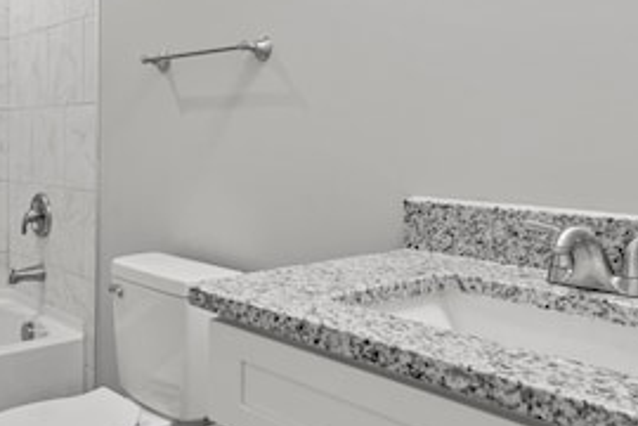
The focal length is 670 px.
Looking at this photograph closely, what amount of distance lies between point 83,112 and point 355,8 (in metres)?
1.26

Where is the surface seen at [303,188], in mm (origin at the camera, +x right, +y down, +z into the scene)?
(-44, -66, 1630)

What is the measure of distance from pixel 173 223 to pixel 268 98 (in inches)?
21.3

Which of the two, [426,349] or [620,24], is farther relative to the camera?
[620,24]

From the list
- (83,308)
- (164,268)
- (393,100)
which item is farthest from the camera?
(83,308)

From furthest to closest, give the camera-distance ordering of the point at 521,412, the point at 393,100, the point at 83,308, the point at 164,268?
1. the point at 83,308
2. the point at 164,268
3. the point at 393,100
4. the point at 521,412

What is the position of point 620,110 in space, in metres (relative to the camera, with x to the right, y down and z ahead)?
(0.48, -0.17, 1.15)

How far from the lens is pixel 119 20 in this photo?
212 cm

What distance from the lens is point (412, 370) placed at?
79 cm

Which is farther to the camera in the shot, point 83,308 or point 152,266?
point 83,308

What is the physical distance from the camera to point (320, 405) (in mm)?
909

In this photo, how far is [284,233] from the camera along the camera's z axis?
169cm

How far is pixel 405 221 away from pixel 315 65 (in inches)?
17.1

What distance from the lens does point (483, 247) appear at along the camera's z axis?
4.30 feet

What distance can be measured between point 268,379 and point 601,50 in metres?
0.76

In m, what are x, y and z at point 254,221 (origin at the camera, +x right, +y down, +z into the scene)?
(-0.18, 0.02, 1.76)

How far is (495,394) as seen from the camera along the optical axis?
724 millimetres

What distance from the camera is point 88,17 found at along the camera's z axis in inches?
88.6

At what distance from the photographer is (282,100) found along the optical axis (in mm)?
1655

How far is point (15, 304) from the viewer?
277cm

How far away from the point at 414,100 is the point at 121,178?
116 cm

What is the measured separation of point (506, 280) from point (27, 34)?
2297 mm

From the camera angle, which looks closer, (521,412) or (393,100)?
(521,412)
